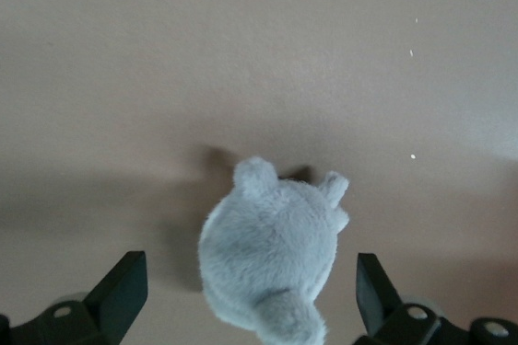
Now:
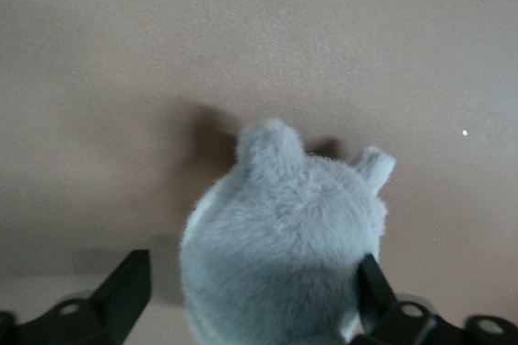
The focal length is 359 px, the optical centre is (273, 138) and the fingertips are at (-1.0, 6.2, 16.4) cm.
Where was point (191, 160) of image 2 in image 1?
[203, 178]
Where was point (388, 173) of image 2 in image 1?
[344, 190]
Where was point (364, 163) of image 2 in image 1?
[325, 183]
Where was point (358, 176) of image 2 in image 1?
[318, 192]
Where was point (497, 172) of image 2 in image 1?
[444, 185]
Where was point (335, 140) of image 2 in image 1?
[309, 167]
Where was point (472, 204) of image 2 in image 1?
[425, 211]
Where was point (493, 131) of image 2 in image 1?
[437, 154]
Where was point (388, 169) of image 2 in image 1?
[343, 187]
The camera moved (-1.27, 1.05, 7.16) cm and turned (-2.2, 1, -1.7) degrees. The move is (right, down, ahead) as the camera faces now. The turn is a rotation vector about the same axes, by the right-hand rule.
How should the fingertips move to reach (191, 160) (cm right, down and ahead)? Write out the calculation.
Same point in image 1: (203, 178)
Lens distortion: small
Corrected for the turn = (203, 178) rotated by (2.2, -1, 1.7) degrees = (196, 162)
Shift in x = 196 - 191 = 5 px, too small to triangulate
Depth ~ 16.0 cm
Right of the camera = (x - centre x) * depth / focal length = (191 - 273) * 16.0 / 359 = -3.7 cm
Down from the camera = (y - centre y) * depth / focal length = (160 - 138) * 16.0 / 359 = 1.0 cm
From the fingertips = (right, down, depth) - fingertips = (-3.7, 1.0, 16.0) - (-1.0, 6.2, 16.4) = (-2.7, -5.2, -0.4) cm
Is that point where the fingertips would close? no
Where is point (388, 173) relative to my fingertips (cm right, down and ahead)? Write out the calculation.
Same point in image 1: (344, 190)
Lens distortion: small
Corrected for the turn = (344, 190) rotated by (2.2, -1, 1.7) degrees = (336, 178)
Shift in x = 336 - 388 = -52 px
Pixels from centre = 336 - 273 = 63 px
Depth = (focal length * move right - pixels from centre * move ahead) / shift = (359 * (-1.27) - 63 * 7.16) / (-52) = (-455.93 - 451.08) / (-52) = -907.01 / (-52) = 17.4 cm
Right of the camera = (x - centre x) * depth / focal length = (388 - 273) * 17.4 / 359 = 5.6 cm
Down from the camera = (y - centre y) * depth / focal length = (173 - 138) * 17.4 / 359 = 1.7 cm
From the fingertips = (right, down, depth) - fingertips = (5.6, 1.7, 17.4) - (-1.0, 6.2, 16.4) = (6.6, -4.5, 1.0) cm
Is that point where the fingertips would close? no
